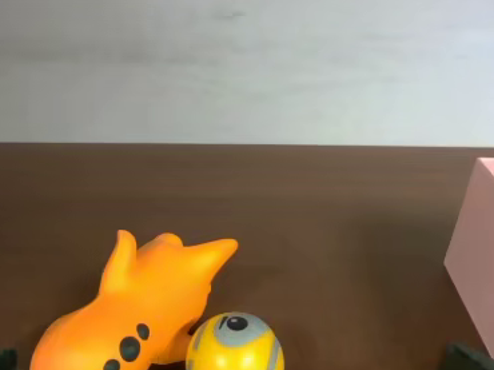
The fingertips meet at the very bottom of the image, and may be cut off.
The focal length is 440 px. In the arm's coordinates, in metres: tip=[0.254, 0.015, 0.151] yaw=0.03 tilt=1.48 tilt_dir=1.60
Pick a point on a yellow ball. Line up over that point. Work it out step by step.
Yellow ball: pixel (234, 361)
Spot straight below the gripper: below the image
Gap right in the image ≈ 0.001 m
Gap up in the image ≈ 0.098 m
Image right, in the arm's axes = (cos(yaw), sin(yaw)) = (cos(0.03), sin(0.03)) = (1.000, 0.030)
Image up, in the arm's axes = (-sin(yaw), cos(yaw)) = (-0.030, 1.000)
Move = gap right × image right + gap up × image up = 0.001 × (1.000, 0.030) + 0.098 × (-0.030, 1.000) = (-0.002, 0.098) m
Goal = tip + move = (0.254, 0.015) + (-0.002, 0.098) = (0.252, 0.113) m
Length of the move = √((-0.002)² + 0.098²) = 0.098 m
Already lined up (within 0.02 m)? 0.098 ≥ 0.02, so no
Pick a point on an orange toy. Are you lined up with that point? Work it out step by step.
Orange toy: pixel (100, 346)
Spot straight below the gripper: below the image
Gap right in the image ≈ -0.071 m
Gap up in the image ≈ 0.099 m
Image right, in the arm's axes = (cos(yaw), sin(yaw)) = (cos(0.03), sin(0.03)) = (1.000, 0.030)
Image up, in the arm's axes = (-sin(yaw), cos(yaw)) = (-0.030, 1.000)
Move = gap right × image right + gap up × image up = -0.071 × (1.000, 0.030) + 0.099 × (-0.030, 1.000) = (-0.074, 0.097) m
Goal = tip + move = (0.254, 0.015) + (-0.074, 0.097) = (0.180, 0.112) m
Length of the move = √((-0.074)² + 0.097²) = 0.122 m
Lined up (within 0.02 m)? 0.122 ≥ 0.02, so no
